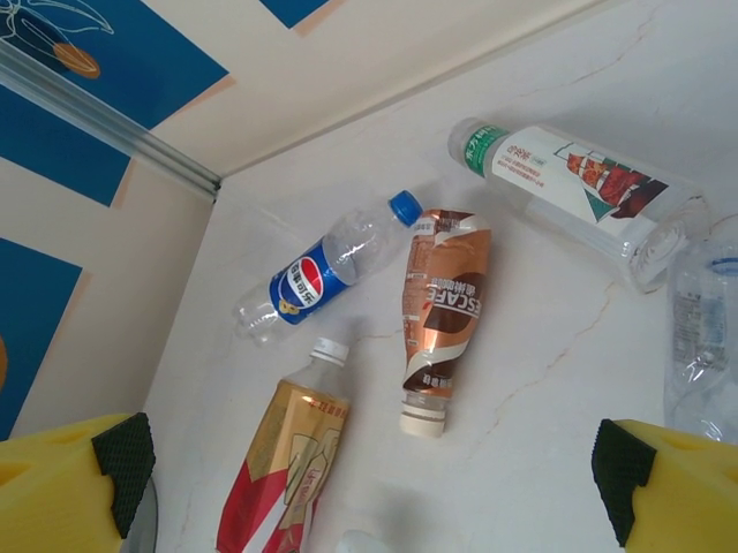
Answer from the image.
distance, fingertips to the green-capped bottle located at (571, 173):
23.6 centimeters
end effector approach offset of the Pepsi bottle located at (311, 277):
31.2 centimeters
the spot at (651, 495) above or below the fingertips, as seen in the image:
below
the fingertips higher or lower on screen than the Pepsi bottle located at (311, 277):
lower
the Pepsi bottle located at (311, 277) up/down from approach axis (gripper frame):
down by 12.0 centimeters
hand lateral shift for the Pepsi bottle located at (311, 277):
left by 5.6 centimeters
